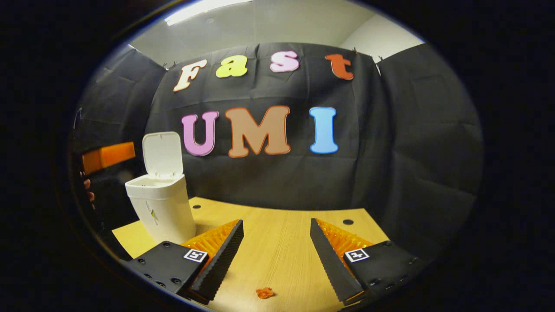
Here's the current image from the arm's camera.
Can you tell how far the white desktop bin at (162, 208) is from the camera? Reply in plain English. Answer: Maybe 12.2 inches.
Can you tell how far the point at (169, 148) is from the camera? Reply in plain English. Answer: Maybe 17.3 inches.
Can you tell how far the wooden table at (277, 242) is from the camera? Reply in plain English. Answer: Maybe 18.6 inches.
Can you tell how far the point at (319, 216) is from the camera? Reply in plain English. Answer: Maybe 26.7 inches.
Can you tell how far the point at (390, 167) is from the camera? Reply in plain English. Answer: Maybe 26.6 inches.
Can you tell how far the point at (283, 99) is from the camera? Reply in plain English. Answer: Maybe 28.3 inches.
